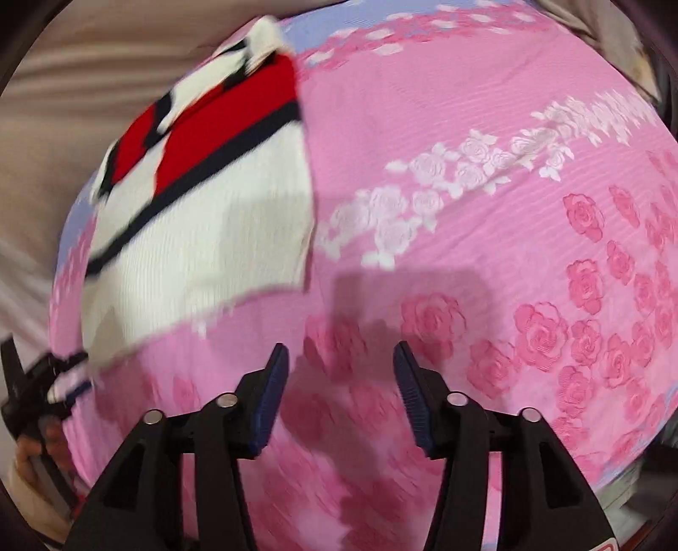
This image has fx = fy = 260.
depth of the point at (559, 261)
131 mm
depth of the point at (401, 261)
168 mm
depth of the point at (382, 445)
137 mm
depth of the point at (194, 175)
235 mm
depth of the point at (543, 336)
125 mm
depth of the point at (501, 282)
142 mm
